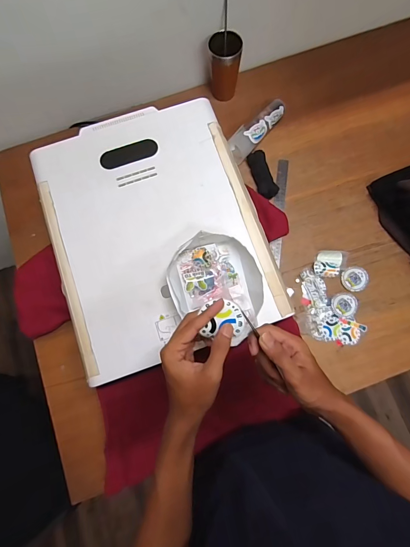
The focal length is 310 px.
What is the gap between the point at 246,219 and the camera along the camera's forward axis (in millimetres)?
620

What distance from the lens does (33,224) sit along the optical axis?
0.81 meters

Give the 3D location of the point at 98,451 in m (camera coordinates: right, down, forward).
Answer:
(-0.246, 0.413, 0.723)

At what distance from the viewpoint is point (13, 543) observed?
4.520 feet

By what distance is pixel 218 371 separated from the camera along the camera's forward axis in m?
0.36

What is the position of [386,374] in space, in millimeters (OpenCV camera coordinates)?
(421, 235, 725)

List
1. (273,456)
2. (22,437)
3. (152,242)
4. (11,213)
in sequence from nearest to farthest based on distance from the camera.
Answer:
(273,456) → (152,242) → (11,213) → (22,437)

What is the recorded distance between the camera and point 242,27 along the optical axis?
90.5 centimetres

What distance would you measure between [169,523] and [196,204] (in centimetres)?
50.3

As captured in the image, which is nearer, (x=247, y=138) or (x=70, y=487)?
(x=70, y=487)

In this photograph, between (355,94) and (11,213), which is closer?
(11,213)

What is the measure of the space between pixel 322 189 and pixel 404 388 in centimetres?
114.9

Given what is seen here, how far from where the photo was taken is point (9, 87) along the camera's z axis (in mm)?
876

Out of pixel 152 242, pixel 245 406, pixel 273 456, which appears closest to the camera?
pixel 273 456

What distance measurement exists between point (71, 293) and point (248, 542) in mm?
472

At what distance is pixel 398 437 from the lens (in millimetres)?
1403

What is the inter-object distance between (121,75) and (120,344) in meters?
0.80

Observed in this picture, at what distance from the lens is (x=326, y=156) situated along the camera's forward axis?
83.5 centimetres

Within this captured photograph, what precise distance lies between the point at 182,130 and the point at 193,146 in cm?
4.6

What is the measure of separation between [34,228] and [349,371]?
0.85 meters

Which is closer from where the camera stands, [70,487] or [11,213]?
[70,487]

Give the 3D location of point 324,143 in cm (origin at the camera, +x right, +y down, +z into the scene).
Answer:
(32.4, -35.2, 84.4)

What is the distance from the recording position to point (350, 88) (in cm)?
88.9
